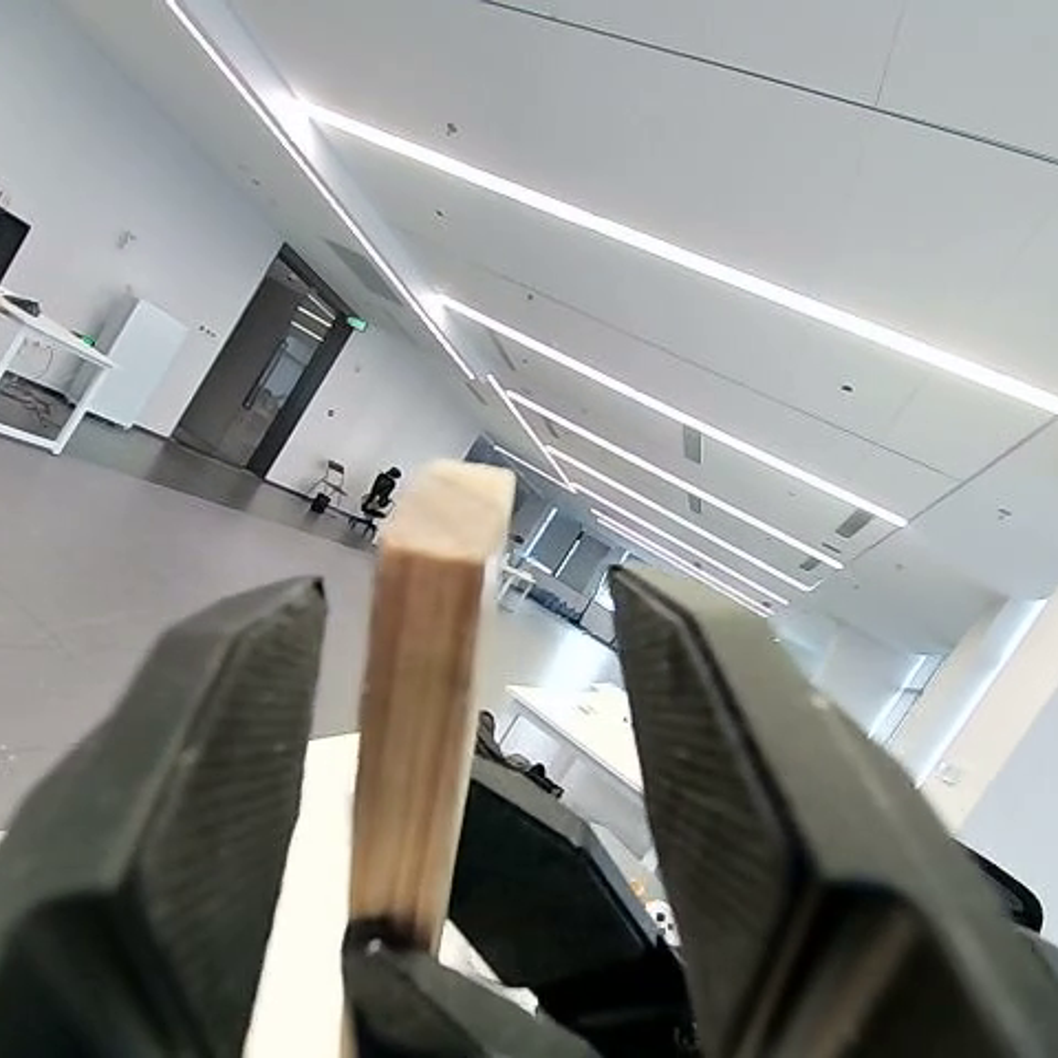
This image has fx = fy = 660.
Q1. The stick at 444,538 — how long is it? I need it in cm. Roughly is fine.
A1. Roughly 7 centimetres at its longest.

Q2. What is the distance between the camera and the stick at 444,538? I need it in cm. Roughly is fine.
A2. About 9 centimetres.

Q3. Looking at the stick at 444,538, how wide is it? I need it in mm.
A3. Roughly 16 millimetres.

